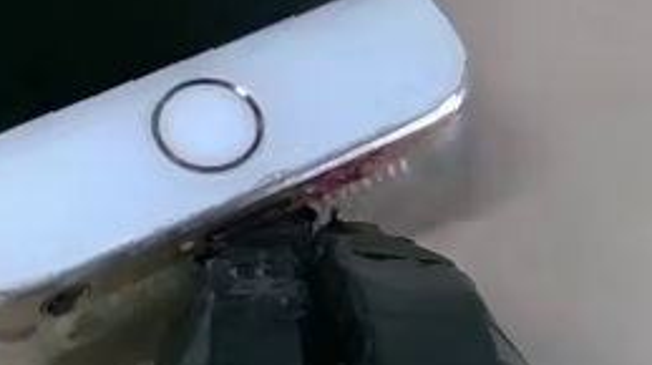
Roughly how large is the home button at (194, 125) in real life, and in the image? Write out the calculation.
True size ≈ 1.0 cm
Edges: (154, 125), (263, 125)
Size in pixels = 263 − 154 = 109 px
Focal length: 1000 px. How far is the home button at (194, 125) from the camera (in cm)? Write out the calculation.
Distance from the camera = focal length × true size / size in pixels = 1000 × 1.0 / 109 = 9.2 cm
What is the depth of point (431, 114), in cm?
9.9
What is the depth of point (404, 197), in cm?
10.8
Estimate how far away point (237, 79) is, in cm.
9.8
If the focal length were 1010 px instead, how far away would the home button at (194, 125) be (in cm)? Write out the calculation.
Distance from the camera = focal length × true size / size in pixels = 1010 × 1.0 / 109 = 9.3 cm
